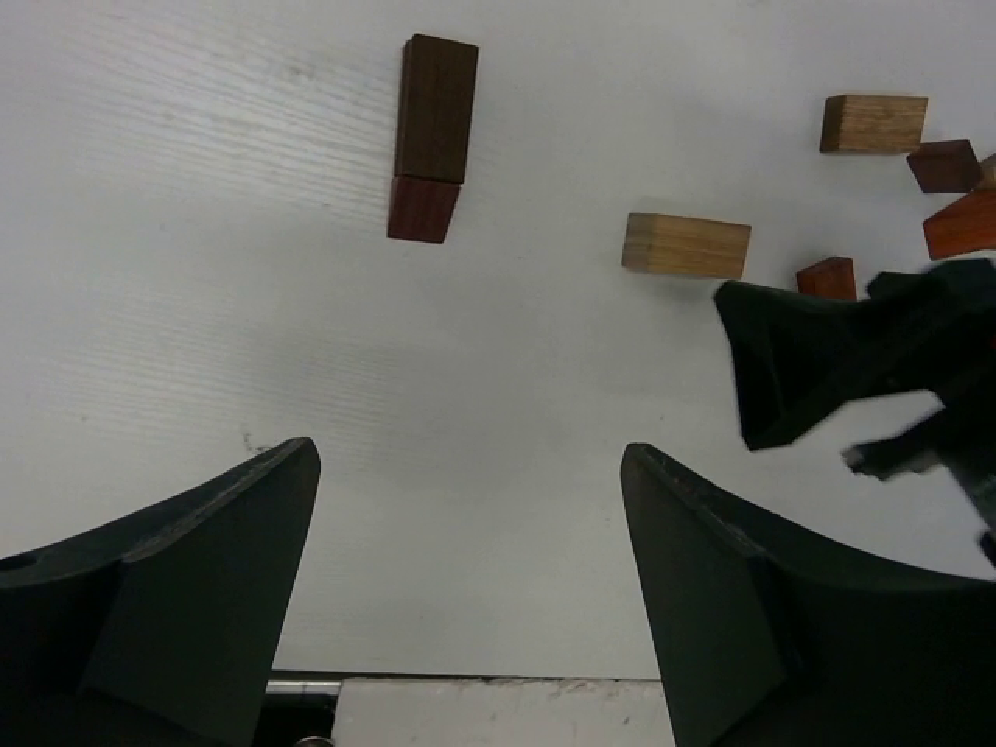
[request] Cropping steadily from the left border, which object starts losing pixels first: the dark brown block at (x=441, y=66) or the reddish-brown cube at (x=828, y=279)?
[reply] the dark brown block
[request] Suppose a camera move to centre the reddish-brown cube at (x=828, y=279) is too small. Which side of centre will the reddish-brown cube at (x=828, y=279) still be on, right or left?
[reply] right
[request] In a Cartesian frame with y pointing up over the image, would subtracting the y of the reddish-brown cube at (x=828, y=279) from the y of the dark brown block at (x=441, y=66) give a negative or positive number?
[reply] positive
